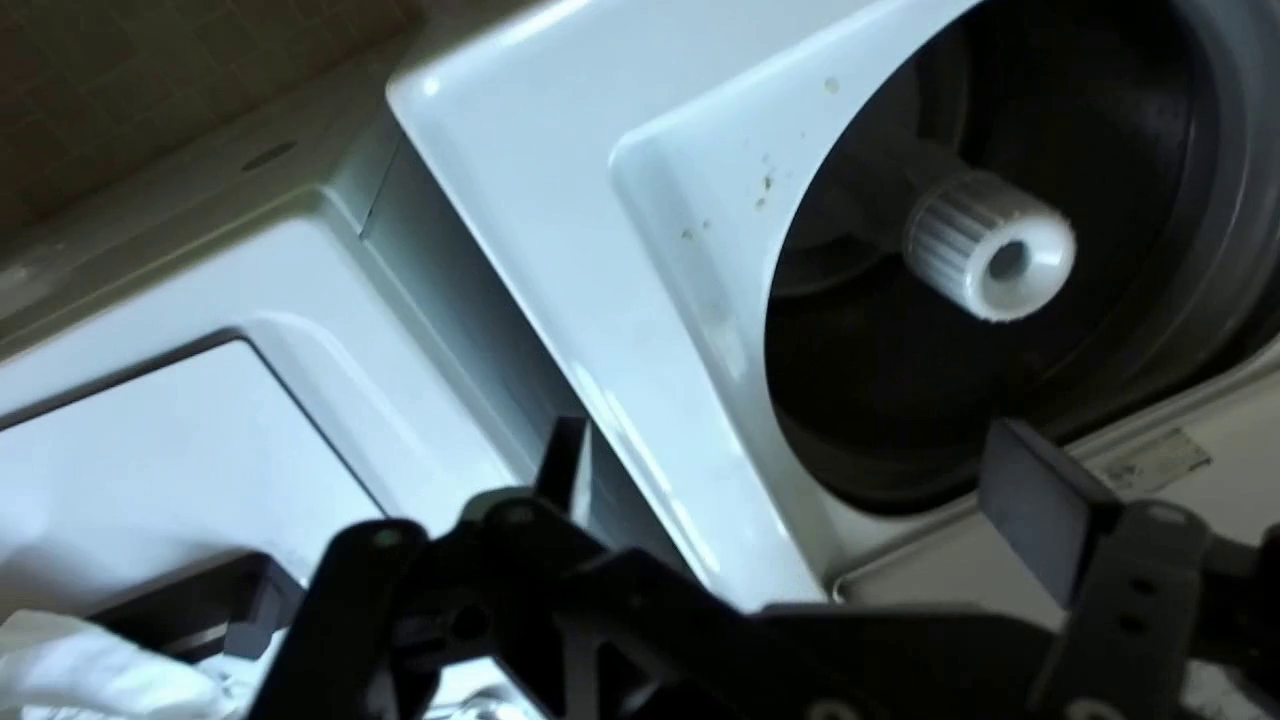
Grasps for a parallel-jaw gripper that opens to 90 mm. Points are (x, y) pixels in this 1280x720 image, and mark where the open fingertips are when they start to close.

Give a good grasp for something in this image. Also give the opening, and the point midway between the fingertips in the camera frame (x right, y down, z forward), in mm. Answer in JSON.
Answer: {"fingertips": [[197, 602], [296, 611]], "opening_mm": 57, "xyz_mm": [-251, 156, 466]}

